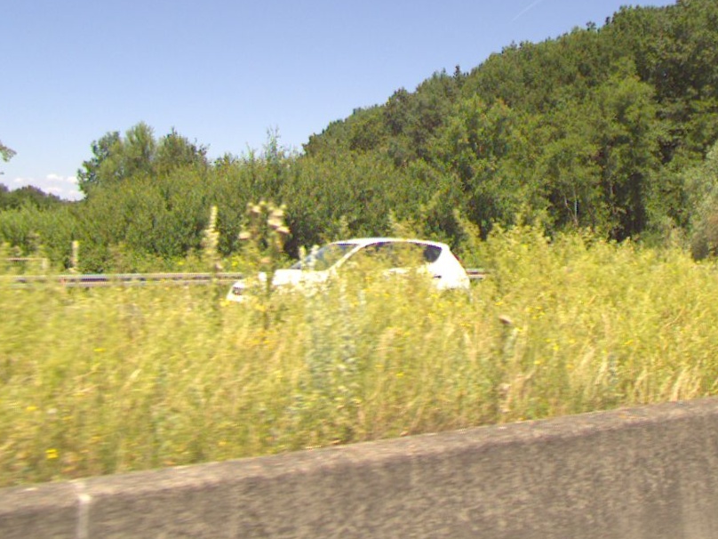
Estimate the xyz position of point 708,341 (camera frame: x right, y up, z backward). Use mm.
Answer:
(1681, -327, -4249)

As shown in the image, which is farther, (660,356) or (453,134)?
(453,134)

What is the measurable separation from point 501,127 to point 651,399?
4278 cm

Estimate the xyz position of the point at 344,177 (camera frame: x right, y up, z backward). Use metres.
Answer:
(-0.69, 4.31, -42.07)

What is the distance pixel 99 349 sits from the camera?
3.21m

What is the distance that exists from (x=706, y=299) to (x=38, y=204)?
31917mm

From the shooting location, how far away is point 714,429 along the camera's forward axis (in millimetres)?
3215

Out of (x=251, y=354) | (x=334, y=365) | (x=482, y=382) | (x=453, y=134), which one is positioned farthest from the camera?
(x=453, y=134)

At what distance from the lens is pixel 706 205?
5061 centimetres

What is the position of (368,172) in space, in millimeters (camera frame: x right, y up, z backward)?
(512, 4876, -45446)

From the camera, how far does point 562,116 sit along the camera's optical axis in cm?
7653

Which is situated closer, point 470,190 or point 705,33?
point 470,190

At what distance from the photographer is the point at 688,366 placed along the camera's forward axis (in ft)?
13.2

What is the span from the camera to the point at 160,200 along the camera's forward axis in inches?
1540

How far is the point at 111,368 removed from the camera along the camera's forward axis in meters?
3.10

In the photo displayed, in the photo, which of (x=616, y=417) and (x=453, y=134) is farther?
(x=453, y=134)

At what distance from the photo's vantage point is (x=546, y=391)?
10.9 feet

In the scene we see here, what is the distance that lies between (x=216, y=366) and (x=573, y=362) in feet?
4.49

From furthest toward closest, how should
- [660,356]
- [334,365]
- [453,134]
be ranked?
1. [453,134]
2. [660,356]
3. [334,365]

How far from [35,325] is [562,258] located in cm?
317

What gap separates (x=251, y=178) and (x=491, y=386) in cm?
3669

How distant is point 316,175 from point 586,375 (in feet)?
129

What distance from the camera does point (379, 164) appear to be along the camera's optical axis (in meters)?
43.9
